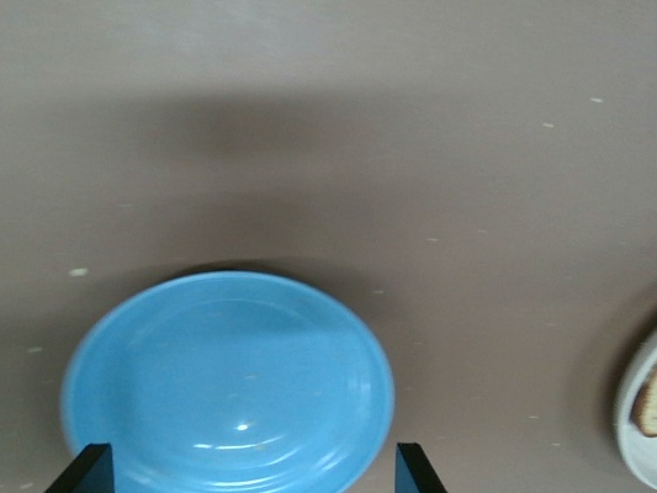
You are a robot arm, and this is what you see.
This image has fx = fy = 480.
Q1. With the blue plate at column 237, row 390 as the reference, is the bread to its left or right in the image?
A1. right

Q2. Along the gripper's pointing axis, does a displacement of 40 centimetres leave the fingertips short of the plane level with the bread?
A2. No.

